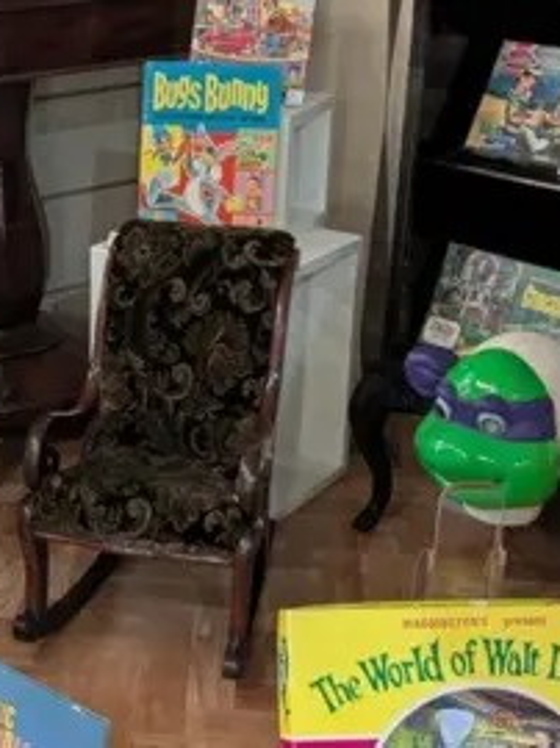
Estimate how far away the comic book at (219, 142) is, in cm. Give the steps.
Endpoints: (210, 60), (210, 223)
Actual size ≈ 33.4 cm
Apparent size = 223 - 60 = 163 px
Focal length ≈ 1430 px
Distance = focal length × actual size / apparent size = 1430 × 33.4 / 163 = 293.0 cm
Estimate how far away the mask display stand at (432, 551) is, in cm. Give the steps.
Endpoints: (487, 481), (487, 597)
Actual size ≈ 19.0 cm
Apparent size = 597 - 481 = 116 px
Distance = focal length × actual size / apparent size = 1430 × 19.0 / 116 = 234.2 cm
